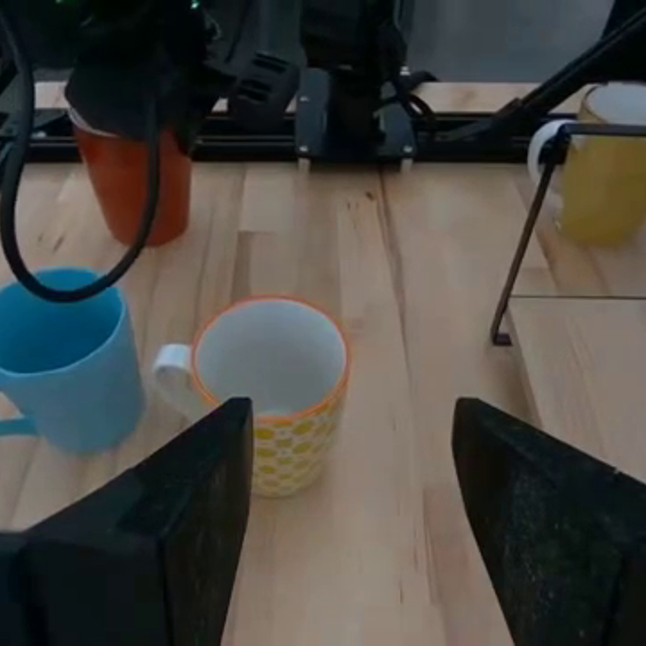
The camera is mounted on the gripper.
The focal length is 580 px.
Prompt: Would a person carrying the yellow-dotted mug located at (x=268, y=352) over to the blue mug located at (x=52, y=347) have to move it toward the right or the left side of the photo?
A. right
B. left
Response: B. left

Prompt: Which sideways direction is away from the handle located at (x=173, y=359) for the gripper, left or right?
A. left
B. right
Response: B. right

